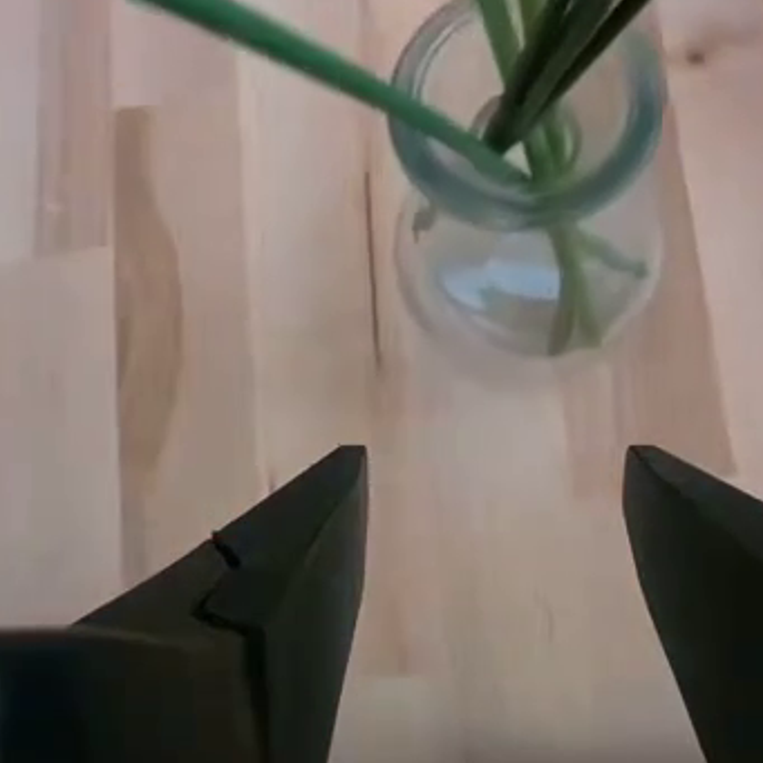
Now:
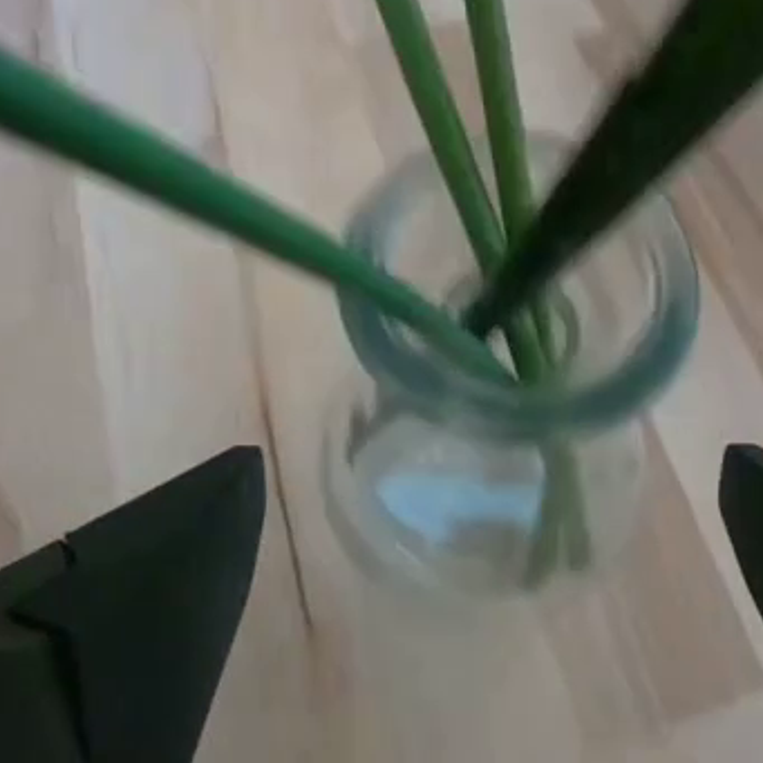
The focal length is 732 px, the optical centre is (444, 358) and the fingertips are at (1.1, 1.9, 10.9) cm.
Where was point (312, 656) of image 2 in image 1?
[377, 384]
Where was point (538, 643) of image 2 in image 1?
[549, 397]
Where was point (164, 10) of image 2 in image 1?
out of view
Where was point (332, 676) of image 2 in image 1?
[391, 405]
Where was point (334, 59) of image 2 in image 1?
out of view
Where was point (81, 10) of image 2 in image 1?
out of view
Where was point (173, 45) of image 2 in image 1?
out of view
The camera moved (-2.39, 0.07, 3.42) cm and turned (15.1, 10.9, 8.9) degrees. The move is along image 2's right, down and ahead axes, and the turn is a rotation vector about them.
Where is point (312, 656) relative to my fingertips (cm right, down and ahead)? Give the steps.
Same point in image 1: (377, 384)
Lens distortion: small
With the camera's turn undone = (377, 384) rotated by (-15.1, -10.9, -8.9) degrees = (246, 611)
Disparity in x = 246 - 312 = -66 px
Pixels from centre = 246 - 444 = -198 px
Depth = (focal length * move right - pixels from centre * move ahead) / disparity = (732 * (-2.39) - (-198) * 3.42) / (-66) = (-1749.48 - (-677.16)) / (-66) = -1072.32 / (-66) = 16.2 cm
Right of the camera = (x - centre x) * depth / focal length = (312 - 444) * 16.2 / 732 = -2.9 cm
Down from the camera = (y - centre y) * depth / focal length = (656 - 358) * 16.2 / 732 = 6.6 cm
From the fingertips = (right, down, depth) - fingertips = (-2.9, 6.6, 16.2) - (1.1, 1.9, 10.9) = (-4.0, 4.7, 5.3) cm
Between the fingers? no
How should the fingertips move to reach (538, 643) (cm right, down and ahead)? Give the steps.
Same point in image 1: (549, 397)
Lens distortion: small
With the camera's turn undone = (549, 397) rotated by (-15.1, -10.9, -8.9) degrees = (431, 590)
Disparity in x = 431 - 538 = -107 px
Pixels from centre = 431 - 444 = -13 px
Depth = (focal length * move right - pixels from centre * move ahead) / disparity = (732 * (-2.39) - (-13) * 3.42) / (-107) = (-1749.48 - (-44.46)) / (-107) = -1705.02 / (-107) = 15.9 cm
Right of the camera = (x - centre x) * depth / focal length = (538 - 444) * 15.9 / 732 = 2.0 cm
Down from the camera = (y - centre y) * depth / focal length = (643 - 358) * 15.9 / 732 = 6.2 cm
From the fingertips = (right, down, depth) - fingertips = (2.0, 6.2, 15.9) - (1.1, 1.9, 10.9) = (0.9, 4.3, 5.0) cm
Between the fingers? no
